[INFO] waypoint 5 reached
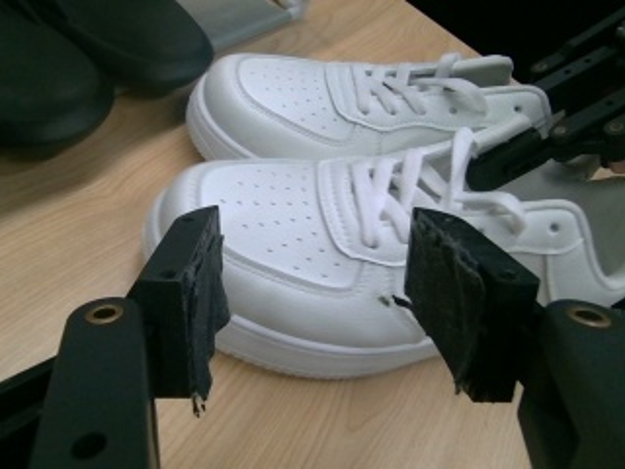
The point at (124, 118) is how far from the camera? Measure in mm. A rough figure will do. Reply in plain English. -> Estimated at 259 mm.
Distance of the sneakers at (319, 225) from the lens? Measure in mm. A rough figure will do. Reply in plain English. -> 185 mm, roughly.
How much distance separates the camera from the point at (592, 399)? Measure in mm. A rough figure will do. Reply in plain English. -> Its depth is about 58 mm.
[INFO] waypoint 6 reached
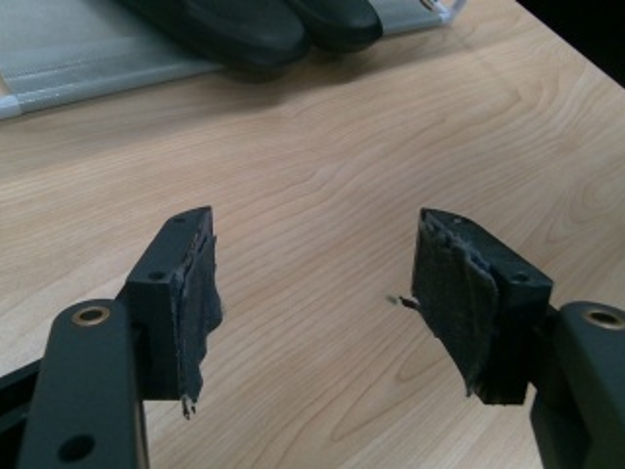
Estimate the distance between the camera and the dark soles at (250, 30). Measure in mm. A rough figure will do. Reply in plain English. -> 282 mm from the camera.
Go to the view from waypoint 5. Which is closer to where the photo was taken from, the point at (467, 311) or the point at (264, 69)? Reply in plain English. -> The point at (467, 311) is the nearer one.
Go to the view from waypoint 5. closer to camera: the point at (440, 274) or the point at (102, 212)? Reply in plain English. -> The point at (440, 274), it seems.
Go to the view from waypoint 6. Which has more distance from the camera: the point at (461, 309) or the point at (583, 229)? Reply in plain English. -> The point at (583, 229), I'd say.
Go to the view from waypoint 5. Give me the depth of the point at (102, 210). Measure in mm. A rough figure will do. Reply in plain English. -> Its depth is about 219 mm.
